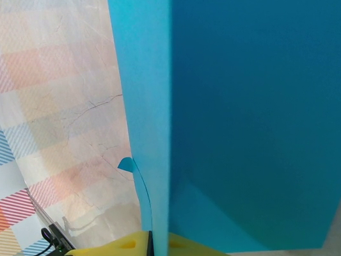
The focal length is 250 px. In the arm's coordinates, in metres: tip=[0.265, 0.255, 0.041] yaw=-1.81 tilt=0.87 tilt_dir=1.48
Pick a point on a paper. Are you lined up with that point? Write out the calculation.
Paper: pixel (254, 109)
Where the gripper would land if lowered straight down: (182, 221)
Offset right in the picture ≈ 0.014 m
Offset up in the picture ≈ 0.051 m
Picture right, in the arm's axes = (cos(yaw), sin(yaw)) = (cos(-1.81), sin(-1.81)) = (-0.237, -0.972)
Picture up, in the arm's axes = (-sin(yaw), cos(yaw)) = (0.972, -0.237)
Move = offset right × picture right + offset up × picture up = 0.014 × (-0.237, -0.972) + 0.051 × (0.972, -0.237) = (0.046, -0.026) m
Target = tip + move = (0.265, 0.255) + (0.046, -0.026) = (0.311, 0.229) m
Distance to move = √(0.046² + (-0.026)²) = 0.053 m
Lined up (within 0.02 m)? 0.053 ≥ 0.02, so no
